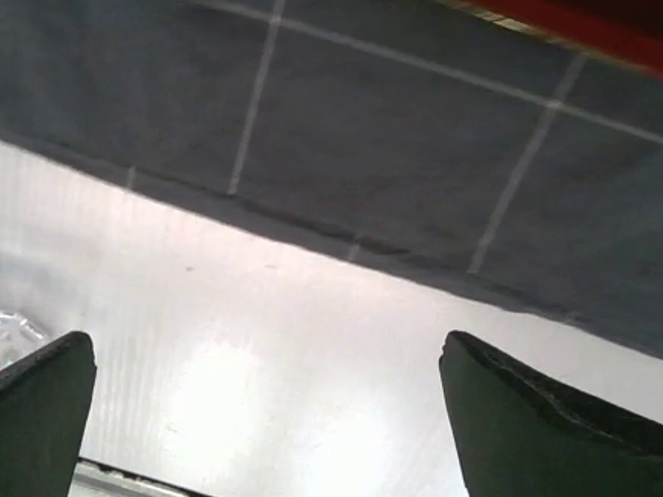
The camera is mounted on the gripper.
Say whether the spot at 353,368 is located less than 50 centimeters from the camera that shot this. Yes
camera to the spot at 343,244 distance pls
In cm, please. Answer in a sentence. The spot at 343,244 has a depth from the camera of 23.2 centimeters.
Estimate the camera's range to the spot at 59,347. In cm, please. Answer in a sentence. The spot at 59,347 lies at roughly 12.2 centimeters from the camera.
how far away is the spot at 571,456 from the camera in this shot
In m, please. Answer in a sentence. The distance between the lens and the spot at 571,456 is 0.088 meters.
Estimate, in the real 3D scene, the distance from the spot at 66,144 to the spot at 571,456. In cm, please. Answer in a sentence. The spot at 66,144 and the spot at 571,456 are 19.8 centimeters apart.
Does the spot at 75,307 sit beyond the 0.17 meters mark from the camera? Yes
